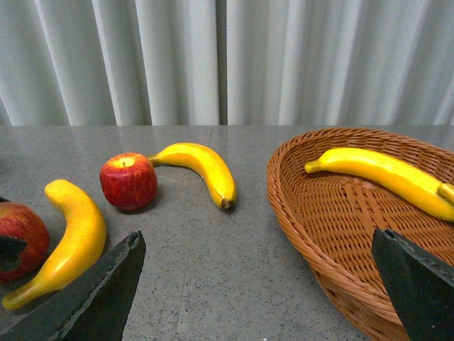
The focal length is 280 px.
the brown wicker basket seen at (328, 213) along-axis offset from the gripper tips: 0.19 m.
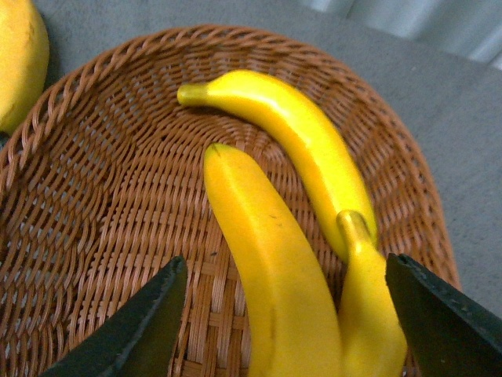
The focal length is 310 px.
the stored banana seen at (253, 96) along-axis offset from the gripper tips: 0.17 m.
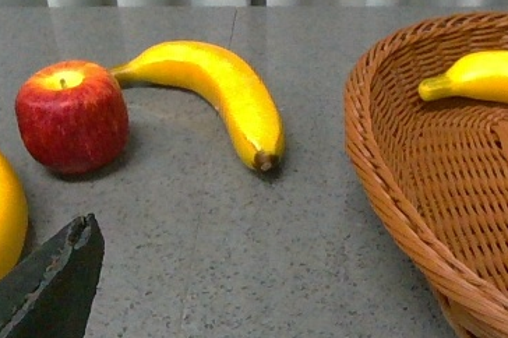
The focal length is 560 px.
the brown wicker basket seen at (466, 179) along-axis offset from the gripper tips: 0.19 m.
